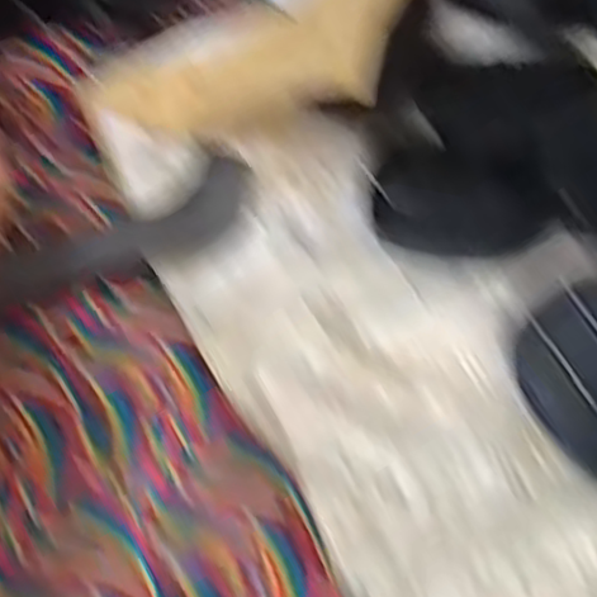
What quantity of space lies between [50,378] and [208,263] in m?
0.108

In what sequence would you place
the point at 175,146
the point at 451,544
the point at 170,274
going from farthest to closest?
the point at 175,146 → the point at 170,274 → the point at 451,544

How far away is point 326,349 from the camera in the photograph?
48.0 cm

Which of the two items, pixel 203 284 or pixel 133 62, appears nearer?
pixel 203 284

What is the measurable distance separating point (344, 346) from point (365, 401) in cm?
3.3

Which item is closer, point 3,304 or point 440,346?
point 3,304

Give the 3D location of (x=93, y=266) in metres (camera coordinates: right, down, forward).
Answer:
(-0.112, -0.017, 0.464)

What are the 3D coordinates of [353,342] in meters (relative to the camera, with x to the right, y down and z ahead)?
(0.029, 0.024, 0.488)

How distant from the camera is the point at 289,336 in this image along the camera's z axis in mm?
477

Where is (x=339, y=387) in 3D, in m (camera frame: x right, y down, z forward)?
(0.020, 0.046, 0.470)

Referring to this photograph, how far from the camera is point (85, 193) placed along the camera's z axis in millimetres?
504

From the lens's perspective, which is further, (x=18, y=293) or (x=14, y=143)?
(x=14, y=143)

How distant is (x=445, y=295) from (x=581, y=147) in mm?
124

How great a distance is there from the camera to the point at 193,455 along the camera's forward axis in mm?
439

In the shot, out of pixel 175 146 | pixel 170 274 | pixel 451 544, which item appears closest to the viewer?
pixel 451 544

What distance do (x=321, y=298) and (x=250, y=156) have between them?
0.324 ft

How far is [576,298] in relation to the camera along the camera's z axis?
50.3cm

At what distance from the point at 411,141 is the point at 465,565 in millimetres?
246

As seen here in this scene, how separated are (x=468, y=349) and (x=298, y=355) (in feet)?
0.316

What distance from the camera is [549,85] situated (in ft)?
1.820

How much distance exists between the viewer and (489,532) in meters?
0.437

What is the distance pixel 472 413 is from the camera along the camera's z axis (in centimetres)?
47.9

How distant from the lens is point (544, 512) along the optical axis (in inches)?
17.67
